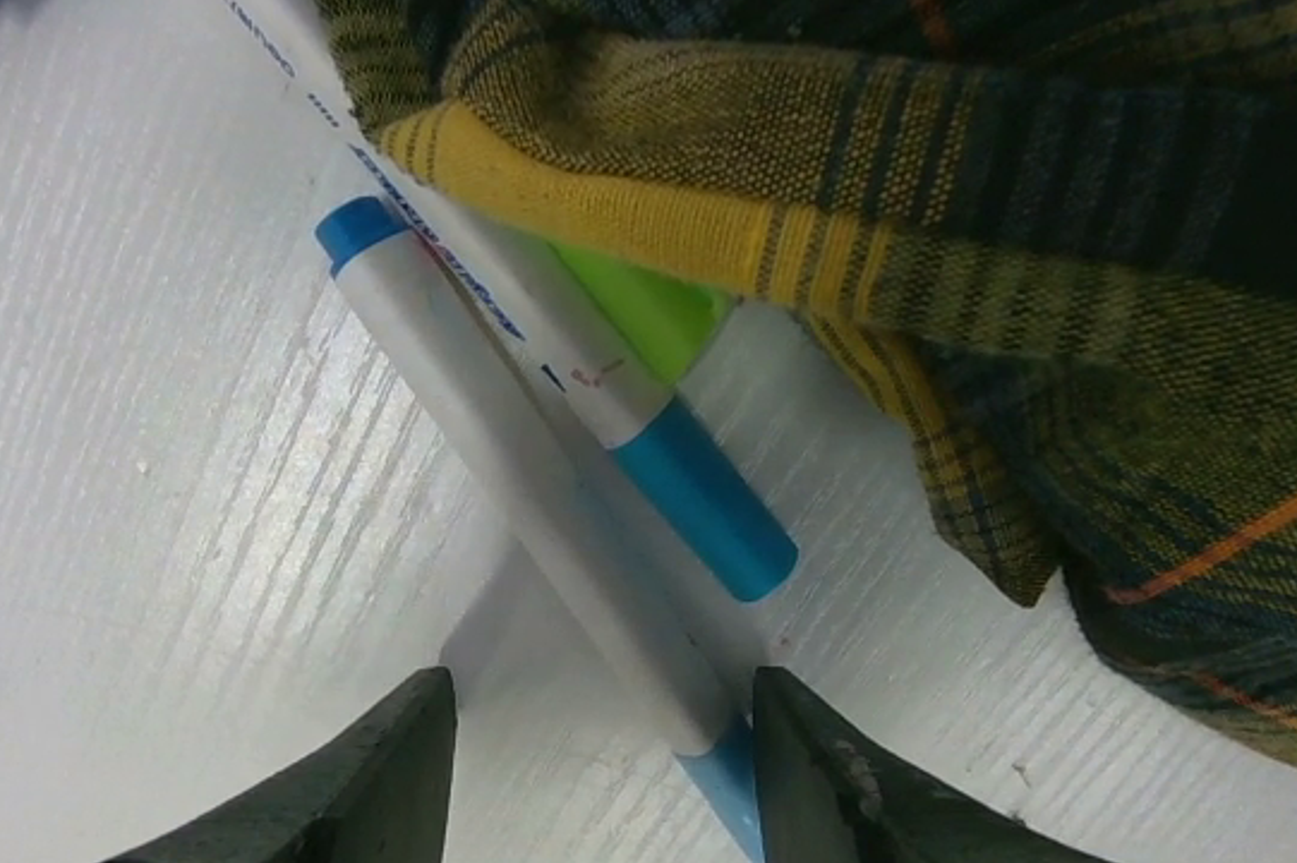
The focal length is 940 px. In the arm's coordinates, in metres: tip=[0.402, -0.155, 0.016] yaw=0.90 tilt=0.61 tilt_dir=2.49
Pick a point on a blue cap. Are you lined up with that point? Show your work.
Blue cap: at (363, 221)
Where the gripper would land, going straight down: (599, 688)
Error right in the image ≈ -0.030 m
Error up in the image ≈ 0.070 m
Image right, in the arm's axes = (cos(yaw), sin(yaw)) = (cos(0.90), sin(0.90)) = (0.622, 0.783)
Image up, in the arm's axes = (-sin(yaw), cos(yaw)) = (-0.783, 0.622)
Move = error right × image right + error up × image up = -0.030 × (0.622, 0.783) + 0.070 × (-0.783, 0.622) = (-0.073, 0.020) m
New position = tip + move = (0.402, -0.155) + (-0.073, 0.020) = (0.329, -0.135) m
Length of the move = √((-0.073)² + 0.020²) = 0.076 m
Lined up (within 0.02 m)? 0.076 ≥ 0.02, so no
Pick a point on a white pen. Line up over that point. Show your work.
White pen: at (411, 305)
Where the gripper would land, going straight down: (599, 688)
Error right in the image ≈ -0.024 m
Error up in the image ≈ 0.060 m
Image right, in the arm's axes = (cos(yaw), sin(yaw)) = (cos(0.90), sin(0.90)) = (0.622, 0.783)
Image up, in the arm's axes = (-sin(yaw), cos(yaw)) = (-0.783, 0.622)
Move = error right × image right + error up × image up = -0.024 × (0.622, 0.783) + 0.060 × (-0.783, 0.622) = (-0.062, 0.019) m
New position = tip + move = (0.402, -0.155) + (-0.062, 0.019) = (0.340, -0.136) m
Length of the move = √((-0.062)² + 0.019²) = 0.065 m
Lined up before moving (within 0.02 m)? 0.065 ≥ 0.02, so no
